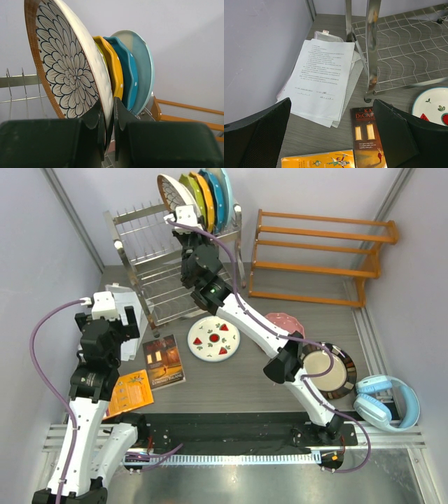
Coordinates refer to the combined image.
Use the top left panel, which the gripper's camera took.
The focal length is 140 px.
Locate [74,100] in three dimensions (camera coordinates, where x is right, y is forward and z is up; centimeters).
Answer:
(-6.4, 22.9, -2.8)

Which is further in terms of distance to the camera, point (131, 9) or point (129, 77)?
point (131, 9)

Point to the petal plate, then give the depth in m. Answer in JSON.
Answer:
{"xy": [66, 70], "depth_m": 0.223}

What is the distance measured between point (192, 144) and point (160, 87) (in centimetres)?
50.4

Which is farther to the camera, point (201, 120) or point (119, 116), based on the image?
point (201, 120)

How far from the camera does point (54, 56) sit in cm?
22.1

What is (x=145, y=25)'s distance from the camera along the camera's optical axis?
41.0 cm

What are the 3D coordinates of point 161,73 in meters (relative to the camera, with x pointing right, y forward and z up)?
(0.172, 0.481, 0.037)

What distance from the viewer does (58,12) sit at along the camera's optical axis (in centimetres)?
15.3

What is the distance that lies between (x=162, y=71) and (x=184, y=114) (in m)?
0.228

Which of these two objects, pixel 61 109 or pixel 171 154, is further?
pixel 61 109

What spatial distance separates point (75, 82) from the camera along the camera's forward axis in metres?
0.214

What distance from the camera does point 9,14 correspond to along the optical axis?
1.181 ft

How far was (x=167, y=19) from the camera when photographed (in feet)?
1.335

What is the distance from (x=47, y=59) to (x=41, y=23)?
6.1 cm

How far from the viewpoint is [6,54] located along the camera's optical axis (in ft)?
1.323

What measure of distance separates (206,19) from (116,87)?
0.396 meters

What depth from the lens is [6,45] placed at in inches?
15.39
